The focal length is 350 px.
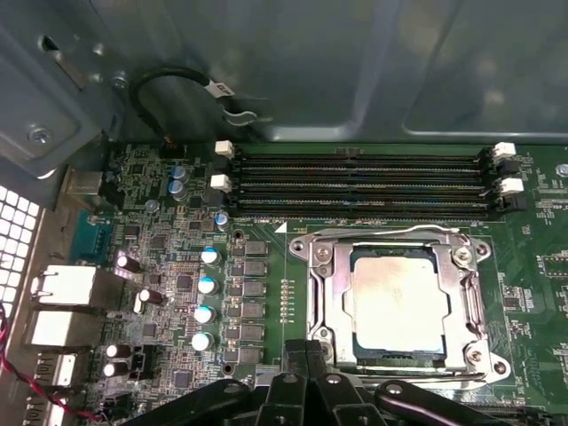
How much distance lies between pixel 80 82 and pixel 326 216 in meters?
0.127

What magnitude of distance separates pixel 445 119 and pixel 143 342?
19.2 centimetres

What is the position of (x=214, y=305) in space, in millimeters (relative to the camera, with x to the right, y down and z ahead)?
(-34, 44, 176)

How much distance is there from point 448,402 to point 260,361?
8.9cm

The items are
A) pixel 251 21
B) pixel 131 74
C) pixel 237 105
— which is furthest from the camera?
pixel 237 105

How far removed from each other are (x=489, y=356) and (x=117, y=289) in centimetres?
18.0

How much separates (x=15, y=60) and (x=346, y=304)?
0.524 feet

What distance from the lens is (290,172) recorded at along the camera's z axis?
0.641 feet

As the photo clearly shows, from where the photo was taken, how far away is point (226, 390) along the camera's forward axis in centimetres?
10.3

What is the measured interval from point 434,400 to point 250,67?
144mm

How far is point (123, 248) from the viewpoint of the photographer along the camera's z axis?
0.188 metres

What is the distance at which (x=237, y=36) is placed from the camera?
0.141m

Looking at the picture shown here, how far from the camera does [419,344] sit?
0.159 metres

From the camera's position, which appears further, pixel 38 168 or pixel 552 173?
pixel 552 173

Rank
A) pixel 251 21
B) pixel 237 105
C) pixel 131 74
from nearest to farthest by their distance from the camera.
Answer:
pixel 251 21, pixel 131 74, pixel 237 105

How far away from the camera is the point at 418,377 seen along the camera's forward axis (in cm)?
15.6

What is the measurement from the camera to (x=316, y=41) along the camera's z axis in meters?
0.142

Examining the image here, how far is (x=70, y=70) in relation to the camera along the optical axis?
0.133 metres

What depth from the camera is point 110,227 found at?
0.192 meters

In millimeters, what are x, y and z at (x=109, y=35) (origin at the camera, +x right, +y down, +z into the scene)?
(-68, -72, 138)

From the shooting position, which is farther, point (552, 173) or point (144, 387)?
point (552, 173)

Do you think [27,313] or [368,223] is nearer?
[27,313]

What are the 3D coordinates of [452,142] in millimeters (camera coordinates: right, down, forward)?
(97, -43, 201)
